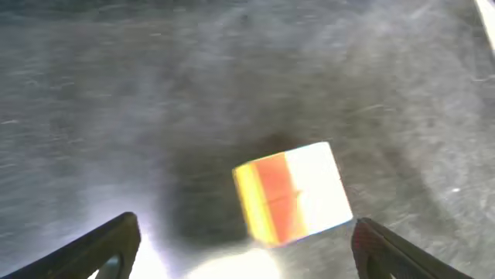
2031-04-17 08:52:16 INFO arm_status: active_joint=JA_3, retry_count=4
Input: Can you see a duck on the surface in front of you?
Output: No, there is no duck in view.
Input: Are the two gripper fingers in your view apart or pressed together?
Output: Apart
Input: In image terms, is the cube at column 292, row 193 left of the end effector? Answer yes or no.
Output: no
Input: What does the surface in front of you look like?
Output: It is dark grey and mottled, with paler patches and shiny reflections.
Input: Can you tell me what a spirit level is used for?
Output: A spirit level is used to check whether a surface is horizontal or vertical.
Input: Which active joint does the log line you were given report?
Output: JA_3
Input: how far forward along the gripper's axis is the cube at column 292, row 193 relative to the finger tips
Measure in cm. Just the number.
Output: 4.7
